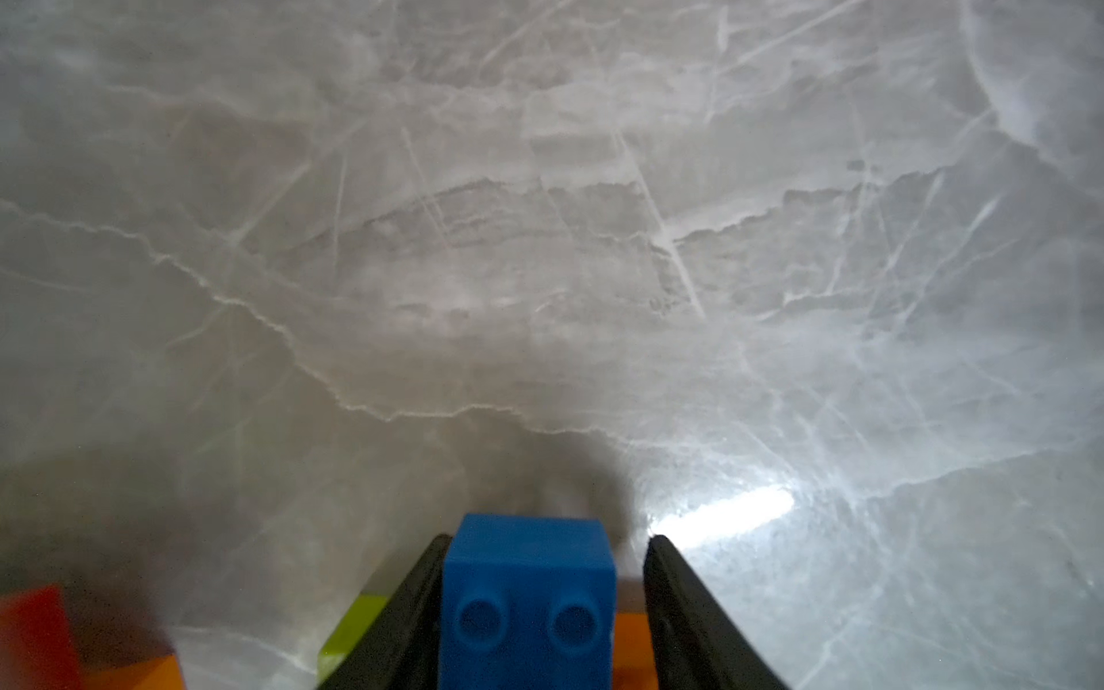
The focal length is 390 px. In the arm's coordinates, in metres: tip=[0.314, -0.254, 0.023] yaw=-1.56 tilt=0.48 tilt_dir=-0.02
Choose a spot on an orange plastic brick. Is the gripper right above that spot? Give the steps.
Orange plastic brick: at (630, 646)
Where the gripper would land: (550, 559)
Offset right in the picture ≈ 0.021 m
Offset up in the picture ≈ -0.023 m
Picture right, in the arm's axes = (cos(yaw), sin(yaw)) = (cos(-1.56), sin(-1.56)) = (0.011, -1.000)
Picture up, in the arm's axes = (-sin(yaw), cos(yaw)) = (1.000, 0.011)
Move = offset right × picture right + offset up × picture up = 0.021 × (0.011, -1.000) + (-0.023) × (1.000, 0.011) = (-0.023, -0.021) m
Goal = tip + move = (0.314, -0.254) + (-0.023, -0.021) = (0.291, -0.275) m
Length of the move = √((-0.023)² + (-0.021)²) = 0.031 m
Lined up (within 0.02 m)? 0.031 ≥ 0.02, so no
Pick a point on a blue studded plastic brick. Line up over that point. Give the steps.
Blue studded plastic brick: at (529, 574)
Where the gripper would land: (550, 559)
Offset right in the picture ≈ -0.004 m
Offset up in the picture ≈ 0.011 m, ignoring height (the point only appears below the landing spot because of the viewpoint)
Picture right, in the arm's axes = (cos(yaw), sin(yaw)) = (cos(-1.56), sin(-1.56)) = (0.011, -1.000)
Picture up, in the arm's axes = (-sin(yaw), cos(yaw)) = (1.000, 0.011)
Move = offset right × picture right + offset up × picture up = -0.004 × (0.011, -1.000) + 0.011 × (1.000, 0.011) = (0.011, 0.004) m
Goal = tip + move = (0.314, -0.254) + (0.011, 0.004) = (0.325, -0.250) m
Length of the move = √(0.011² + 0.004²) = 0.012 m
Lined up before moving (within 0.02 m)? 0.012 < 0.02, so yes
